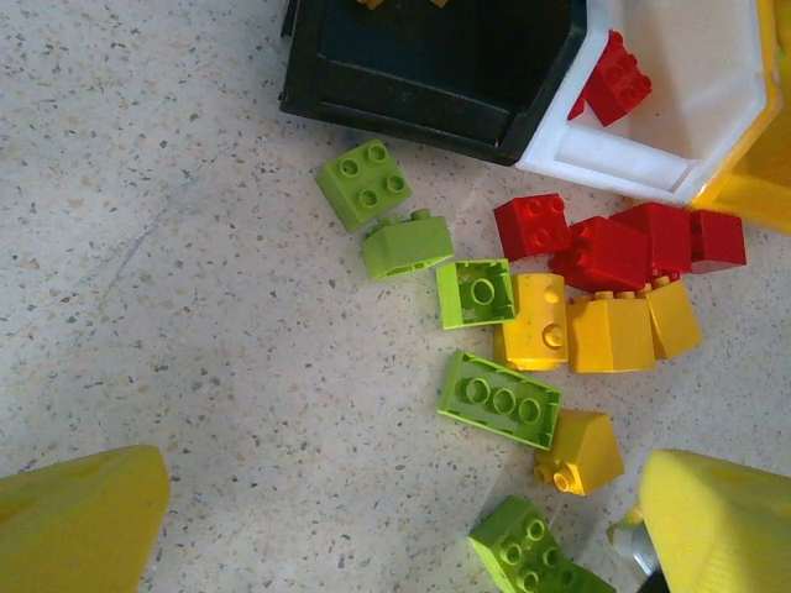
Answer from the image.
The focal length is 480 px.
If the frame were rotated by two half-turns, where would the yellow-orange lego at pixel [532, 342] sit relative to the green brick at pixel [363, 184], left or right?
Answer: Right.
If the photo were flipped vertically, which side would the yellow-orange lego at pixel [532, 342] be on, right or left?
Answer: Right.
